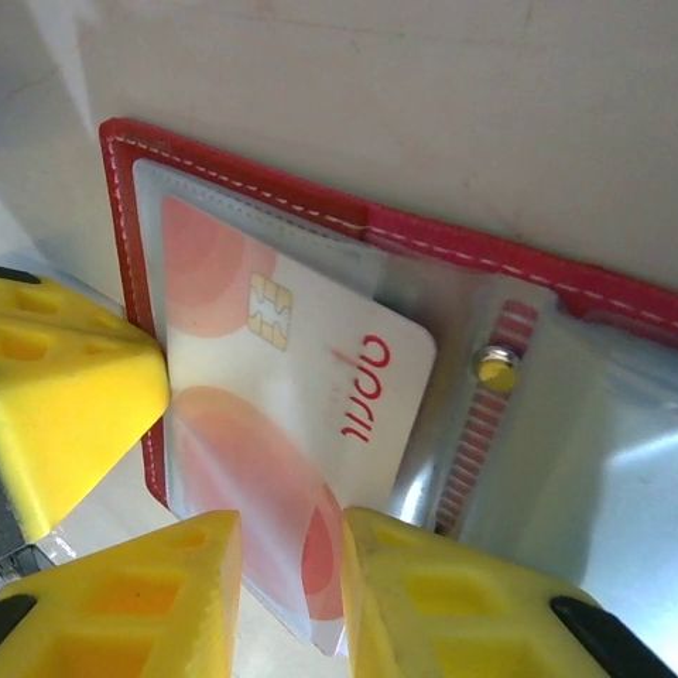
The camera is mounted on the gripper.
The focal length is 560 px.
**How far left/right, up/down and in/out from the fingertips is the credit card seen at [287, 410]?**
Left 1 millimetre, up 19 millimetres and forward 11 millimetres

